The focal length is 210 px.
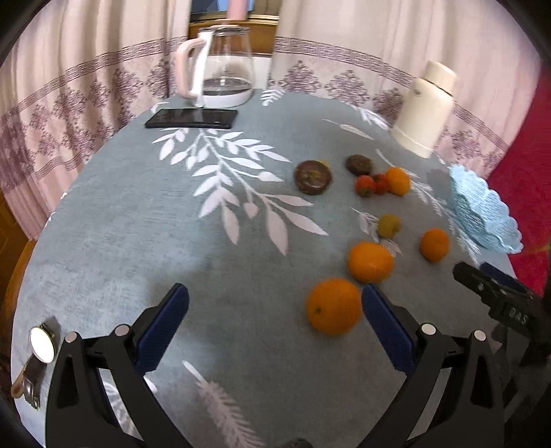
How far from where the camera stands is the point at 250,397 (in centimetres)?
10.3

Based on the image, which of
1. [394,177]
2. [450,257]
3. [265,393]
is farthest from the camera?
[394,177]

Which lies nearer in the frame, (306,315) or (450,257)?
(306,315)

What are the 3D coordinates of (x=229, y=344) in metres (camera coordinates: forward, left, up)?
(0.126, 0.030, -0.081)

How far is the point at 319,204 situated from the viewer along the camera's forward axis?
0.765 feet

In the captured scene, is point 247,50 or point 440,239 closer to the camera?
point 440,239

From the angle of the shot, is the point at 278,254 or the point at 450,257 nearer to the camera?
the point at 278,254

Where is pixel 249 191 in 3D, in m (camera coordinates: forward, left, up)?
(0.231, 0.027, 0.038)

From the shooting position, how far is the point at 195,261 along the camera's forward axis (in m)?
0.164

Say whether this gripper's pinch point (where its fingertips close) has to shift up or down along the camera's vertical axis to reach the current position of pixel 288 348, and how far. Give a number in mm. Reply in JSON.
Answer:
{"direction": "down", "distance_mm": 51}

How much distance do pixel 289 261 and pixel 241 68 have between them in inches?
16.94

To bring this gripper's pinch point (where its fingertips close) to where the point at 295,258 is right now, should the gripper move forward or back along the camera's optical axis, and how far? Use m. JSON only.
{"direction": "forward", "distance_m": 0.052}

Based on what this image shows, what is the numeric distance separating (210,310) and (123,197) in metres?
0.164

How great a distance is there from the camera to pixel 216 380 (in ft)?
0.351

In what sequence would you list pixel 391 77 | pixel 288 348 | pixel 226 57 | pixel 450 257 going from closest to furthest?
pixel 288 348 → pixel 450 257 → pixel 226 57 → pixel 391 77

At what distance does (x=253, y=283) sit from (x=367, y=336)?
102 millimetres

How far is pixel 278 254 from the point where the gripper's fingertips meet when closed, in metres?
0.053

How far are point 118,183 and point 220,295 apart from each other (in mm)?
192

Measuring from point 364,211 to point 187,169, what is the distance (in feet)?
0.729

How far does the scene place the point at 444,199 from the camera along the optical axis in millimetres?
299

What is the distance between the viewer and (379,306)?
85mm

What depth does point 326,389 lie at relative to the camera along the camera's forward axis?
11.0 centimetres

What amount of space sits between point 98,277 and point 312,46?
2.270 ft

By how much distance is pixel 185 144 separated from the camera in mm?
275

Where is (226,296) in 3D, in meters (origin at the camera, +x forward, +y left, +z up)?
(0.149, 0.035, -0.053)

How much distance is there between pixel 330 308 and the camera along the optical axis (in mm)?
125

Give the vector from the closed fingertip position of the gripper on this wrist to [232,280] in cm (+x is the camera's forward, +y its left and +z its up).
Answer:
(2.8, 3.2, -0.8)
